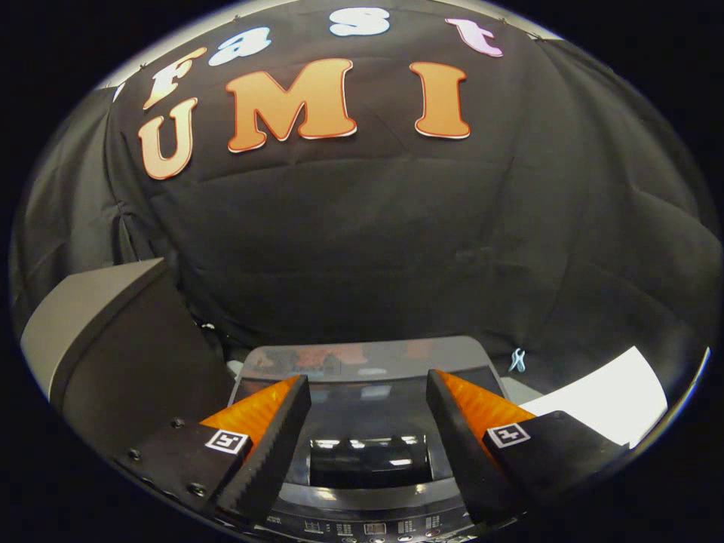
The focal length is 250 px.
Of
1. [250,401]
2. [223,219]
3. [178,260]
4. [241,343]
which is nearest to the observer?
[250,401]

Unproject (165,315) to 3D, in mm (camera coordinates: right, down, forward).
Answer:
(-230, 55, 217)

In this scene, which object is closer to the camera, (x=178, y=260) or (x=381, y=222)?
(x=381, y=222)

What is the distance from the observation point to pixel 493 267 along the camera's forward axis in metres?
0.761

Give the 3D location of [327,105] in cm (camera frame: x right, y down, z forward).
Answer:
(-9.3, -50.9, 50.9)

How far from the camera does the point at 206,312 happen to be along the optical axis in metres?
1.064

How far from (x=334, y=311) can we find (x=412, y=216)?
0.470 meters

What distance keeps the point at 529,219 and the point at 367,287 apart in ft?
1.979

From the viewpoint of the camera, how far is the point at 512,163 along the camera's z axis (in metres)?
0.571

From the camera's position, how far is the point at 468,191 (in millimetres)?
626

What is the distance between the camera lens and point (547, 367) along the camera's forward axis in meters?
0.901

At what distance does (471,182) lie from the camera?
61.1cm

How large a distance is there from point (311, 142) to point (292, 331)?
80.8 cm

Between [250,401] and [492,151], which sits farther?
[492,151]

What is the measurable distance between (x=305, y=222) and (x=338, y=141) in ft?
0.930

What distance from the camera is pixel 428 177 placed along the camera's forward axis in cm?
61.3

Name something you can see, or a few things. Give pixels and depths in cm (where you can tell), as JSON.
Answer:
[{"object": "small pale clip", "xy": [517, 360], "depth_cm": 94.1}, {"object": "control strip", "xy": [367, 528]}, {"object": "washing machine", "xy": [367, 422]}]

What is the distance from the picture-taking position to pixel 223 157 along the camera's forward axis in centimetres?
59.1
